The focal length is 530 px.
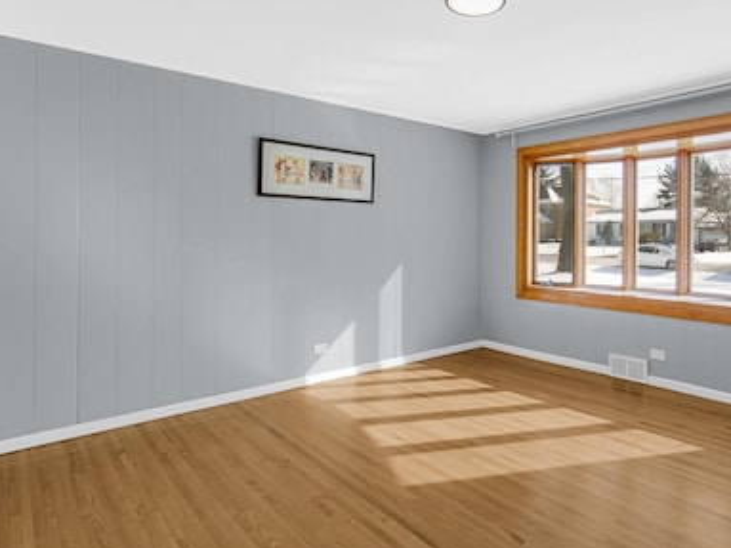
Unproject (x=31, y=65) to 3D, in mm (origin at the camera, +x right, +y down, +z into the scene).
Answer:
(-2041, -1318, 3709)

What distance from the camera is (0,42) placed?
3.62m

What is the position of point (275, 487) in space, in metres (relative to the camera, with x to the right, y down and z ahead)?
(-0.45, 1.14, 3.04)

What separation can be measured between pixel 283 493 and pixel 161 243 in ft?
6.99

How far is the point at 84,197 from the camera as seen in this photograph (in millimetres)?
3902

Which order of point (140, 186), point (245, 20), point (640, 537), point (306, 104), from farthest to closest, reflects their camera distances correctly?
point (306, 104) > point (140, 186) > point (245, 20) > point (640, 537)

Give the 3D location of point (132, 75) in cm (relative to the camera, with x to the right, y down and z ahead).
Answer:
(-159, -141, 403)

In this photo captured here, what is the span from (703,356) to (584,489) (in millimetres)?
2120

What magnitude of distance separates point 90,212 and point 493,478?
3115 millimetres

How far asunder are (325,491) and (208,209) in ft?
7.89

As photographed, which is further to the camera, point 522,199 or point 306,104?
point 522,199

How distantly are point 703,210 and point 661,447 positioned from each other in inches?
93.5

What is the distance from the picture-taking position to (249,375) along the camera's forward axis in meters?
4.64

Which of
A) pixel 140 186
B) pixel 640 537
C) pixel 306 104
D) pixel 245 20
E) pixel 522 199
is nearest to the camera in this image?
pixel 640 537

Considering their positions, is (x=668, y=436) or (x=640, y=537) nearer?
(x=640, y=537)

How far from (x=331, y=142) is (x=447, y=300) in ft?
7.14

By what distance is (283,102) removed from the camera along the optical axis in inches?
185

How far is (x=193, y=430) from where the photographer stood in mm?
3984

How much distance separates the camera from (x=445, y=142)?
5823 mm

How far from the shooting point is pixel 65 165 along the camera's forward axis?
383 cm

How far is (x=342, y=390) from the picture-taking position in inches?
187

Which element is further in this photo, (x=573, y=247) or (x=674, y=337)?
(x=573, y=247)

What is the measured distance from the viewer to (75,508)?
2.96 m
